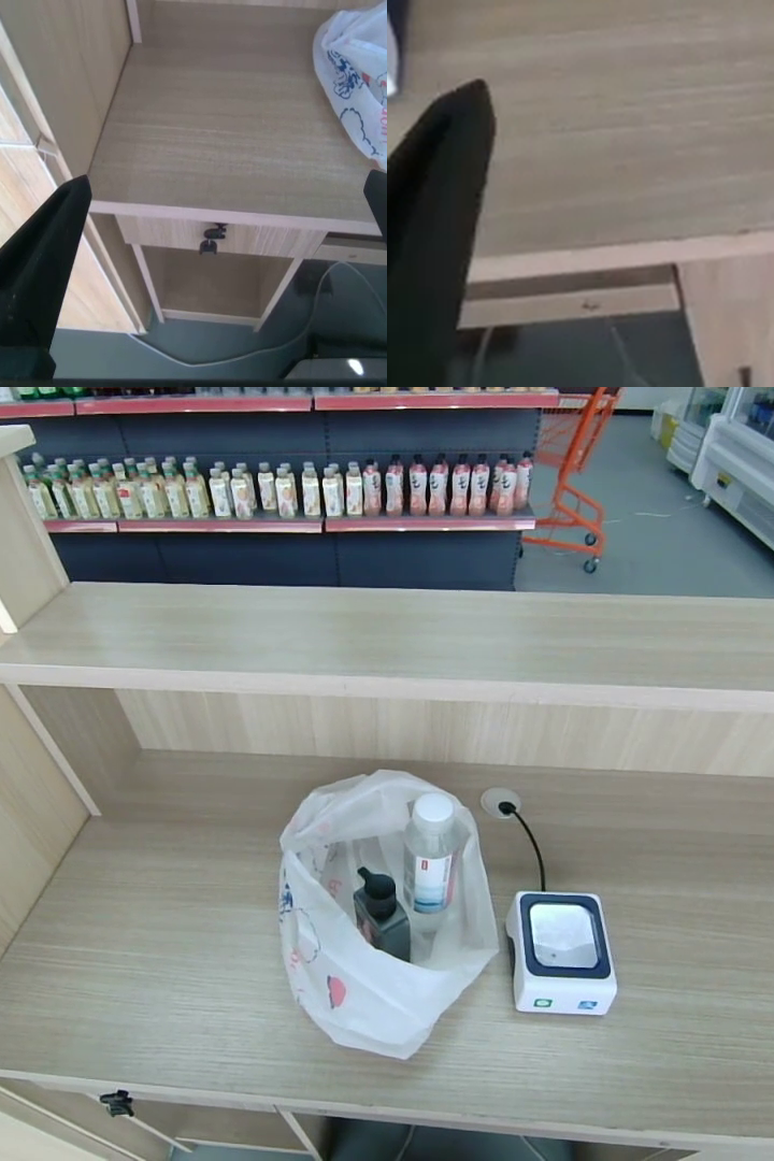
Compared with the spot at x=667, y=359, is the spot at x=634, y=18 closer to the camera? Yep.
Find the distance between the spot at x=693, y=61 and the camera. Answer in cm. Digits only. 40.6
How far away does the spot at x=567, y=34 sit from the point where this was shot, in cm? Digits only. 42.6
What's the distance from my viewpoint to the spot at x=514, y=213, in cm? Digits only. 38.6
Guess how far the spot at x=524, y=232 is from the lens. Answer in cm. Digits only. 38.2
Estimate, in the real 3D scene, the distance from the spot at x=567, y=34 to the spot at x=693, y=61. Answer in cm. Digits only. 7.2
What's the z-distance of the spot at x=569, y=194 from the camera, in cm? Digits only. 38.5
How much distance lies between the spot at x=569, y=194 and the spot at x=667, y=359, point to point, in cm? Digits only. 67.9
